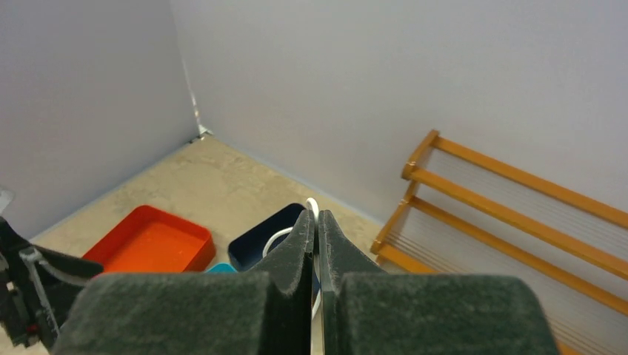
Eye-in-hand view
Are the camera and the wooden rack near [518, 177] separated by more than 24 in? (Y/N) N
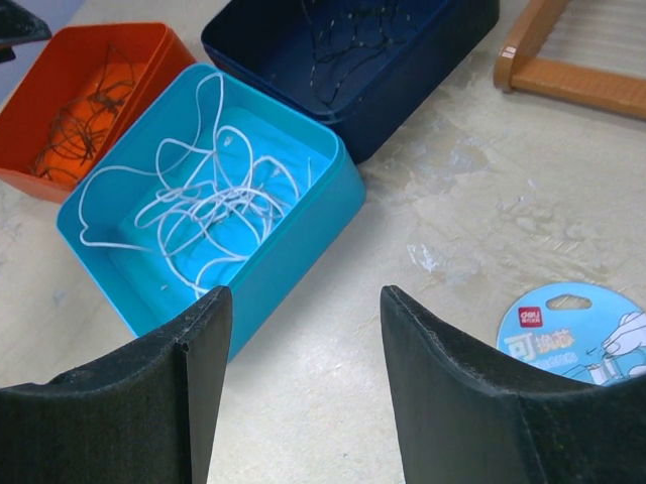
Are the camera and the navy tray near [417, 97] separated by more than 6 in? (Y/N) Y
